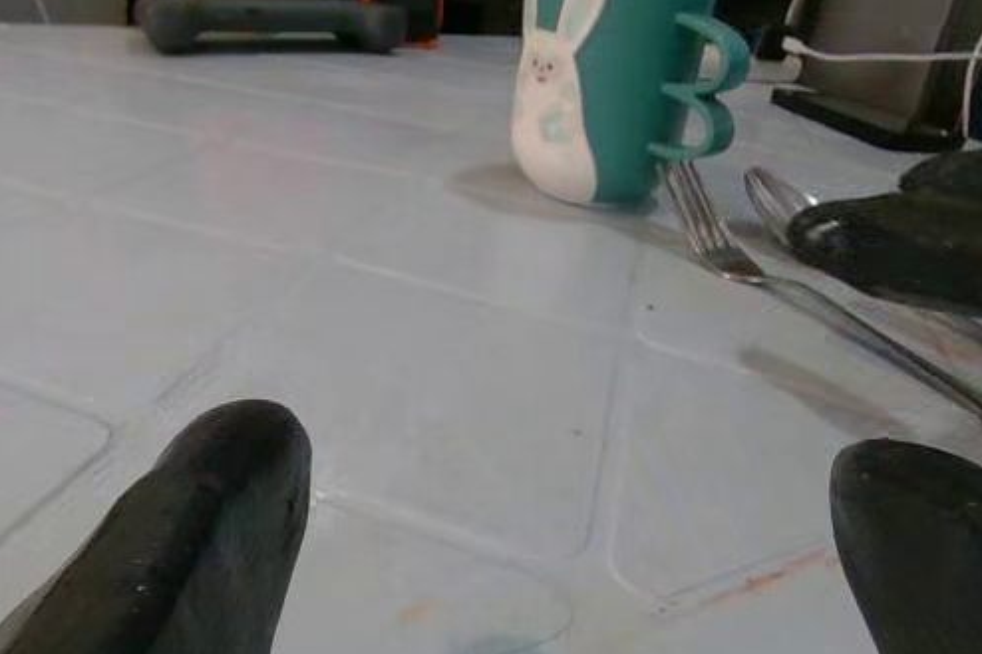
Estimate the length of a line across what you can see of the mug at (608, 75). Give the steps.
True size ≈ 9.1 cm
Edge pixels: (519, 67), (731, 87)
Size in pixels = √((731 − 519)² + (87 − 67)²) = 213 px
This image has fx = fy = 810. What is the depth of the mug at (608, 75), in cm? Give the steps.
Depth = focal length × true size ÷ size in pixels = 810 × 9.1 ÷ 213 = 34.6 cm
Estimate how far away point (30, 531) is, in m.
0.157
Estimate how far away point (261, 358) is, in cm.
22.1
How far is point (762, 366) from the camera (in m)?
0.250
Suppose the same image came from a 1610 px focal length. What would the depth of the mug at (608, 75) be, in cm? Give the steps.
Depth = focal length × true size ÷ size in pixels = 1610 × 9.1 ÷ 213 = 68.8 cm
